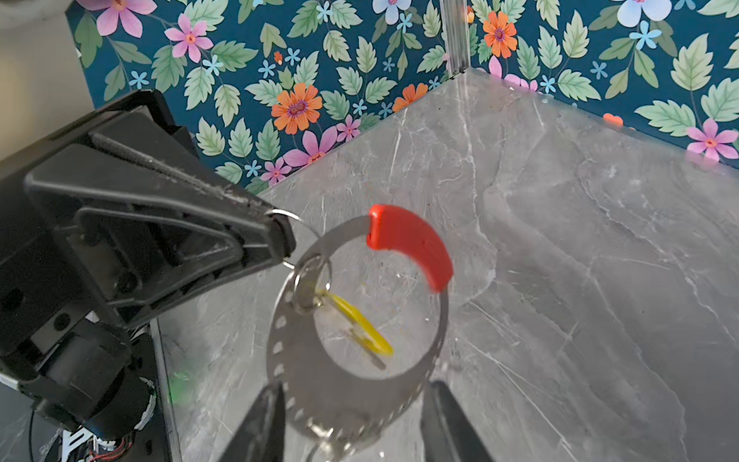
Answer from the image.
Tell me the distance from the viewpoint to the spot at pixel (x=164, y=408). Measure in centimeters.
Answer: 49.5 centimeters
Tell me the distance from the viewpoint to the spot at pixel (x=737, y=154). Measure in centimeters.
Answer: 53.6 centimeters
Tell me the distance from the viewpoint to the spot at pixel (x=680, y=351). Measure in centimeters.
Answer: 41.0 centimeters
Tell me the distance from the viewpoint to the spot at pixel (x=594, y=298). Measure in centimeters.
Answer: 46.1 centimeters
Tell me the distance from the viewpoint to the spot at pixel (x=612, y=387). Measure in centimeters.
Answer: 40.5 centimeters
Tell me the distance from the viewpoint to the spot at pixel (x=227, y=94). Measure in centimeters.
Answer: 67.0 centimeters
